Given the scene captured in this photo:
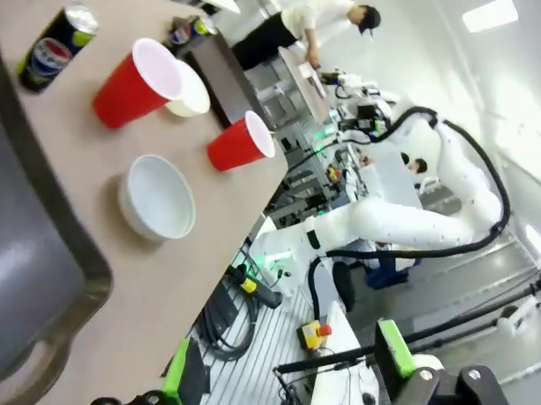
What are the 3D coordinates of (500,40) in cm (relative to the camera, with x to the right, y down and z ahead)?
(214.0, -153.5, 225.3)

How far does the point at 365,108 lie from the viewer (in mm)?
926

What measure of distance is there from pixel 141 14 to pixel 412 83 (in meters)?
3.841

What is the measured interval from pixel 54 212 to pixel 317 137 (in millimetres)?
2459

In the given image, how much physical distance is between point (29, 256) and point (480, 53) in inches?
148.93

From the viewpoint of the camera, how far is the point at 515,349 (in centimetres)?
196.8

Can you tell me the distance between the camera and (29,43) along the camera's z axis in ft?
0.997

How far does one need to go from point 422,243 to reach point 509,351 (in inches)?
88.45

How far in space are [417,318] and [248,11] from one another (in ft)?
12.987

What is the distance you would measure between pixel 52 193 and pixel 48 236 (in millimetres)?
43

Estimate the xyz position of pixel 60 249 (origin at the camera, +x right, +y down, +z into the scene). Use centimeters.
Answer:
(-21.0, 4.6, 27.9)

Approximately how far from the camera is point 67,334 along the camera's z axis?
230mm

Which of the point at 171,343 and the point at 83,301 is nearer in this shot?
the point at 83,301

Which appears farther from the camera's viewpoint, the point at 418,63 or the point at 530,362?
the point at 418,63

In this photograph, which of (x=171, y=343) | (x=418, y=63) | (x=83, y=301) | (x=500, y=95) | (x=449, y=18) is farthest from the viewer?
(x=418, y=63)

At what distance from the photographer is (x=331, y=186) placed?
2.530 metres

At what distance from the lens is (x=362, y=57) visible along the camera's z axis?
3.730m

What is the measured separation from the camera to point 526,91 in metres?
2.202

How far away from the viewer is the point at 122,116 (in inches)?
15.40

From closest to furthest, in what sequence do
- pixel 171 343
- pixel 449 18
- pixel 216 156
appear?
pixel 171 343, pixel 216 156, pixel 449 18

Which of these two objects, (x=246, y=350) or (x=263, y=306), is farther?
(x=263, y=306)

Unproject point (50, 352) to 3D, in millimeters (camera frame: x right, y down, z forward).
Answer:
(-193, 129, 219)

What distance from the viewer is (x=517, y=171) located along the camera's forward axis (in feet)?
9.342
